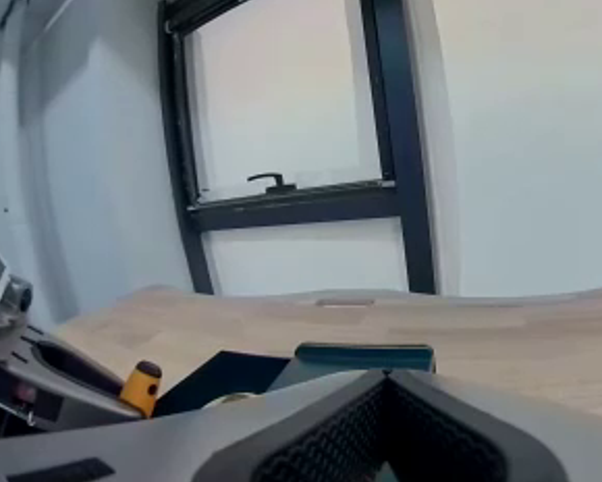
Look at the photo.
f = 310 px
Point 181,372 lies at roughly 0.44 m from the camera.
Of point 364,52 and point 571,177, the one sitting further away is point 364,52.
Comparing point 115,109 with point 258,347, the object at greater depth is point 115,109.
Comparing how far point 488,456 and point 349,104 are from the camera, the farther is point 349,104.
The estimated distance from point 258,347 to point 349,104 is 0.67 m.
